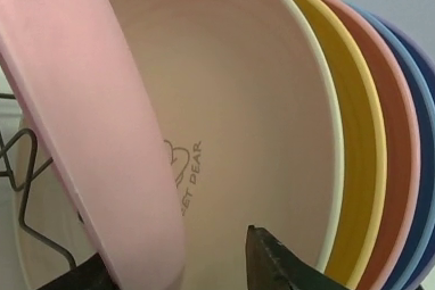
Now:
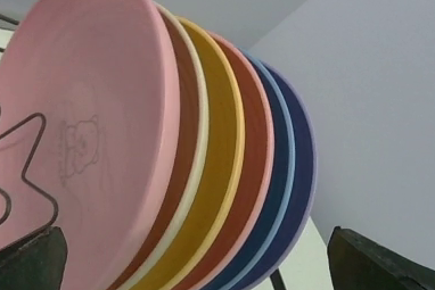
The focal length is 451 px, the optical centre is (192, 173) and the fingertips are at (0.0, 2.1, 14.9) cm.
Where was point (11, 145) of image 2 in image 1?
[58, 176]
